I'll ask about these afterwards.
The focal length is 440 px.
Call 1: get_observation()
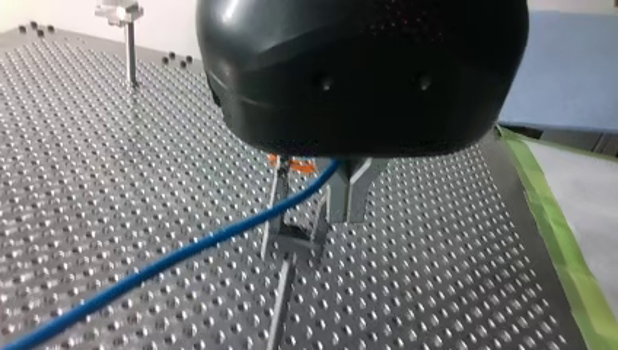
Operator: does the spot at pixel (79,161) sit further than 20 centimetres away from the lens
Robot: Yep
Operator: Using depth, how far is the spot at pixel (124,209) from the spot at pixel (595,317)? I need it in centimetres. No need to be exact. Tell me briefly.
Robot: 44 centimetres or so.
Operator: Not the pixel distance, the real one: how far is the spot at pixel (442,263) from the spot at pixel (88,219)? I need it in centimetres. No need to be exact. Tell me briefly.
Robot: 32 centimetres
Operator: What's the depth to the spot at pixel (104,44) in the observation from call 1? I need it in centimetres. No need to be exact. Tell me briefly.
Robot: Around 75 centimetres.
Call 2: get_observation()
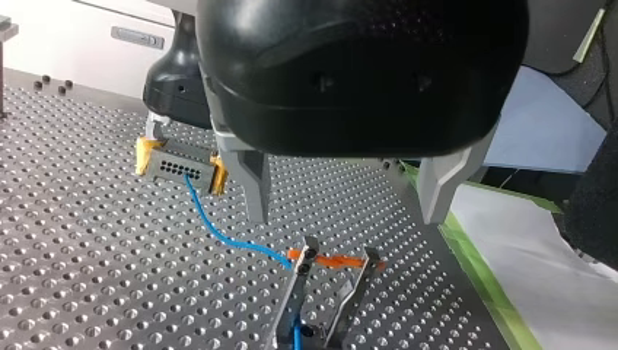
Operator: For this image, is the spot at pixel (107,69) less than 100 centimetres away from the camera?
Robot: Yep
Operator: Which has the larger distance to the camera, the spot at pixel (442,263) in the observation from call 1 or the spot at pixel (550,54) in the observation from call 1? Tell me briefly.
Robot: The farther one is the spot at pixel (550,54) in the observation from call 1.
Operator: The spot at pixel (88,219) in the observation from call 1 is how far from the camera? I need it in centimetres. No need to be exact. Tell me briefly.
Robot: Somewhere near 38 centimetres.
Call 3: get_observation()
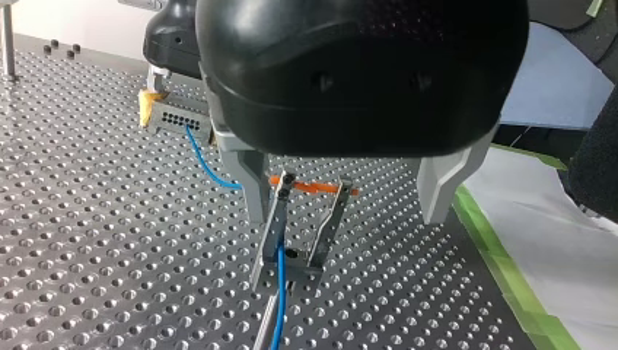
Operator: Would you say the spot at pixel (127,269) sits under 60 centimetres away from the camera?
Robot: Yep
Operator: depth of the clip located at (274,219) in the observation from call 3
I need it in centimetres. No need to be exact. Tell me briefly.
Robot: Estimated at 19 centimetres.
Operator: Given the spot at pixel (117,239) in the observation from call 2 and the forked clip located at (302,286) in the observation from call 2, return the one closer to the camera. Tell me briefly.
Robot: That would be the forked clip located at (302,286) in the observation from call 2.
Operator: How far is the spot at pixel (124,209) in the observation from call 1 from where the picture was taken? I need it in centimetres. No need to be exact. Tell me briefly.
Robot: The camera is 40 centimetres from the spot at pixel (124,209) in the observation from call 1.
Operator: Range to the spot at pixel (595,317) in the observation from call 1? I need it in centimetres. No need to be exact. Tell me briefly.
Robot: Approximately 40 centimetres.
